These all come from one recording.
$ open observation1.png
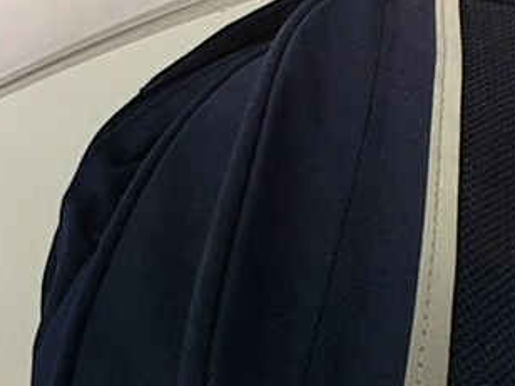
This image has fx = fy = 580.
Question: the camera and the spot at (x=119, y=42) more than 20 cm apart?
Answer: Yes.

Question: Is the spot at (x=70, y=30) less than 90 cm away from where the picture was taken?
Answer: Yes.

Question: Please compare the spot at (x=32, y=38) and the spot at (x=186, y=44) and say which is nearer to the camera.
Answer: The spot at (x=186, y=44).

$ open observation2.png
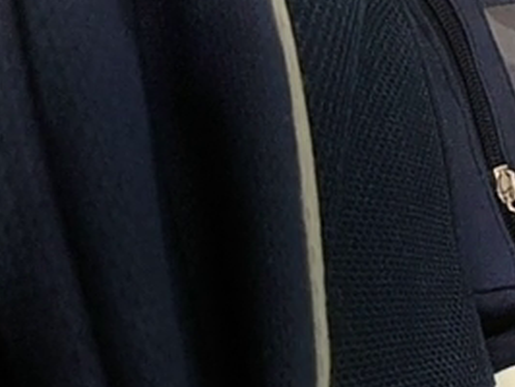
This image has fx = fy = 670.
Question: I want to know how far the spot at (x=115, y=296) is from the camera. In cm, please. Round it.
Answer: 6 cm.

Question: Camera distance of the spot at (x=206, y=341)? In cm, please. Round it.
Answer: 7 cm.

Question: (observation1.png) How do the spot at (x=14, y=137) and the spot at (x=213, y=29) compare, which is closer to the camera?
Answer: The spot at (x=213, y=29).

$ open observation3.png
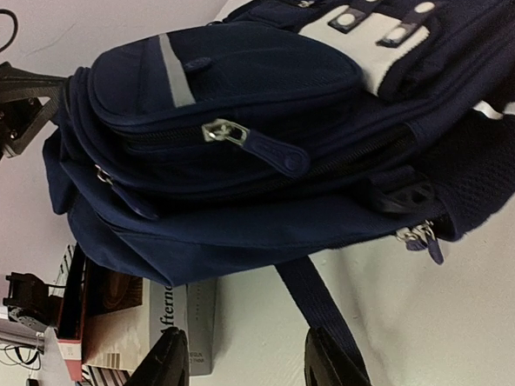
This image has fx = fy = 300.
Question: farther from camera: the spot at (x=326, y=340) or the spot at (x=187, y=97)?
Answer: The spot at (x=187, y=97).

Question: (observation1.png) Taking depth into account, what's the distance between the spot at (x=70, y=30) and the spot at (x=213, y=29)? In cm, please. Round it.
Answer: 20 cm.

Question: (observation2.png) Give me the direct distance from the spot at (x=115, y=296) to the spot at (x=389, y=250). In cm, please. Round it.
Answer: 8 cm.

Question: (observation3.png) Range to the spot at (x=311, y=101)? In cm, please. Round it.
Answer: 13 cm.

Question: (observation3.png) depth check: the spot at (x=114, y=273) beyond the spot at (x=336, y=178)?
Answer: Yes.

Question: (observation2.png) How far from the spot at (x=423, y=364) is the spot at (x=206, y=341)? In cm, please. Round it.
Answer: 7 cm.

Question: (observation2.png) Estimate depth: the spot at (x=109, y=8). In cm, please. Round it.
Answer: 7 cm.

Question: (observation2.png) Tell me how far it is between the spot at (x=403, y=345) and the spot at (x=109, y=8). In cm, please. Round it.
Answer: 9 cm.

